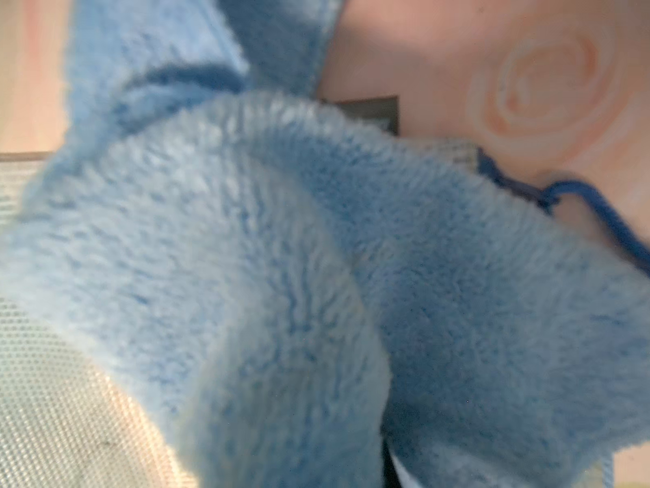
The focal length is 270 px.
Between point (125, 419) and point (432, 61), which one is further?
point (125, 419)

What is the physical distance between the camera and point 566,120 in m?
0.069

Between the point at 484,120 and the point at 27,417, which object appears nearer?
the point at 484,120

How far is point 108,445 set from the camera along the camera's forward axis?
0.383 feet

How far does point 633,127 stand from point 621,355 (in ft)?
0.193

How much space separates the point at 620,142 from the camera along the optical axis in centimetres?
6.8

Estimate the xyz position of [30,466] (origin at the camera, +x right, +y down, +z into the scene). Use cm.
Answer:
(-11.9, 8.4, 11.6)

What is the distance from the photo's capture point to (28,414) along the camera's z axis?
0.111 meters

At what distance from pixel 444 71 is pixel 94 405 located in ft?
0.536

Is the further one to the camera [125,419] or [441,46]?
[125,419]

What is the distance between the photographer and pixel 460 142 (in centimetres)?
7.3

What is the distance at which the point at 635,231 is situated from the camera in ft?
0.236

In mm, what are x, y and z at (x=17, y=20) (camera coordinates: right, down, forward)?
(-88, -59, 85)

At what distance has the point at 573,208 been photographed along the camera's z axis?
7.3cm

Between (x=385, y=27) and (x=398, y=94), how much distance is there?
15 mm

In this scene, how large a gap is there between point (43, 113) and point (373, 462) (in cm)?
13.9

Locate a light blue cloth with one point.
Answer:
(289, 275)

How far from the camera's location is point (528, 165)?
0.073m
